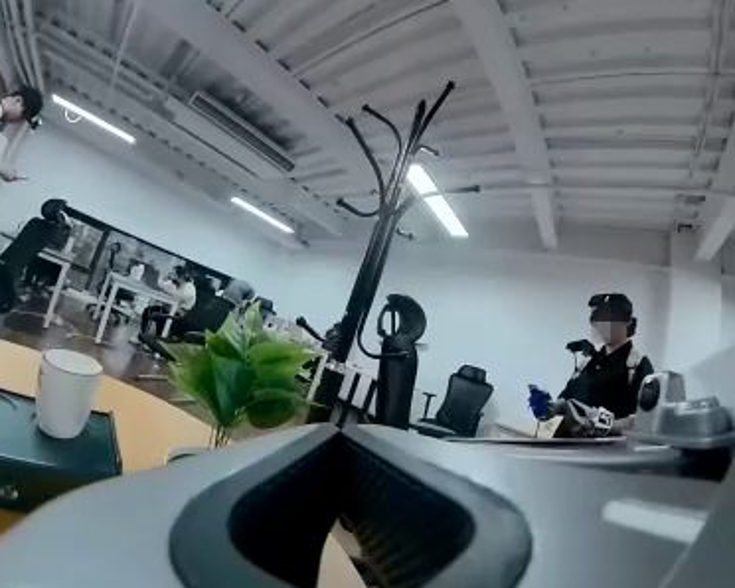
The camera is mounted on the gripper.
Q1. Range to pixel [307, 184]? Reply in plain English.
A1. The z-distance from the camera to pixel [307, 184] is 4.178 m.

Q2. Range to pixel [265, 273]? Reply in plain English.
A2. The z-distance from the camera to pixel [265, 273] is 5.167 m.

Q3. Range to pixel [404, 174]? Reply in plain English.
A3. The z-distance from the camera to pixel [404, 174] is 0.751 m.

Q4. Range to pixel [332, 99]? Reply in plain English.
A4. The z-distance from the camera to pixel [332, 99] is 2.385 m.

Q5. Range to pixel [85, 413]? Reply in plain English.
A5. The z-distance from the camera to pixel [85, 413] is 0.245 m.

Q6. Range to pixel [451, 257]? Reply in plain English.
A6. The z-distance from the camera to pixel [451, 257] is 3.901 m.

